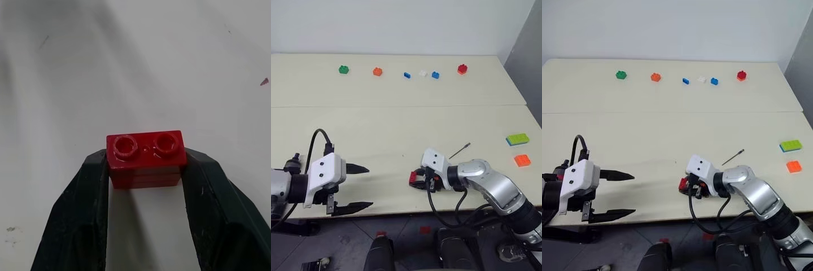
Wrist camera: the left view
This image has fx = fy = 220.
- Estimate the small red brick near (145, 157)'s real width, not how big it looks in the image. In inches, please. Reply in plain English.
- In reality, the small red brick near (145, 157) is 1.2 in wide.
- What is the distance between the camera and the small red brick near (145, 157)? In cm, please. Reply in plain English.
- From the viewpoint of this photo, the small red brick near (145, 157) is 8.7 cm away.
